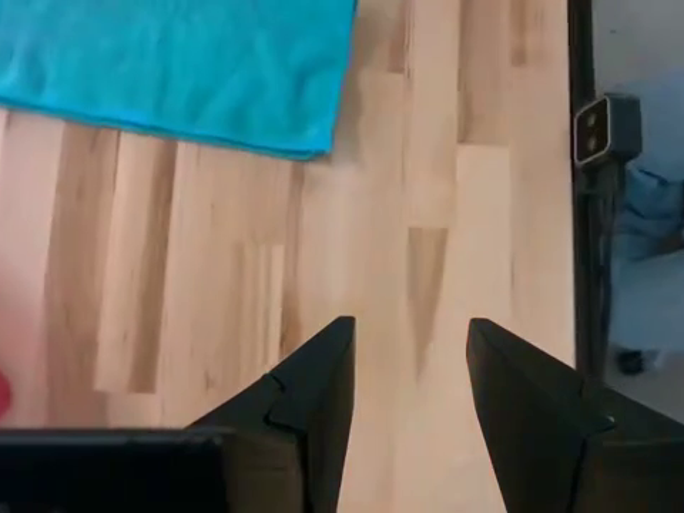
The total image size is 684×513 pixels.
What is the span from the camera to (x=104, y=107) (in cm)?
37.0

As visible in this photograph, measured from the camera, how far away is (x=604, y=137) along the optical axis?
314 millimetres

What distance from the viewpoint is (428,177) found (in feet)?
1.205

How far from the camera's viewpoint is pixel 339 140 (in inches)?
14.59

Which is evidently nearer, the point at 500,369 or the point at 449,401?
the point at 500,369

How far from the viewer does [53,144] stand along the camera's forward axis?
1.205 ft

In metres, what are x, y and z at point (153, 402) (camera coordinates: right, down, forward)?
(-0.136, 0.106, 0.343)

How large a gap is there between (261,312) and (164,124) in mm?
164

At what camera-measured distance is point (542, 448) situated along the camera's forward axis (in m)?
0.070

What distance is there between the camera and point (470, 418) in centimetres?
34.4

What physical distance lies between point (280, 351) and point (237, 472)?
0.320 metres

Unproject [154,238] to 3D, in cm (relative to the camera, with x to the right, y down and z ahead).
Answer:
(-14.0, -1.3, 35.9)

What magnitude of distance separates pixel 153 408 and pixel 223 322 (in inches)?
3.05

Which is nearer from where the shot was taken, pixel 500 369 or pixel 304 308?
pixel 500 369

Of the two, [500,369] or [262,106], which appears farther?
[262,106]

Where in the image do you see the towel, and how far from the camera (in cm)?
(163, 64), 37.6 cm

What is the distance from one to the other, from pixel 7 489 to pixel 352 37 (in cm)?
39.9

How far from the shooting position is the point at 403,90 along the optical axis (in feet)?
1.235
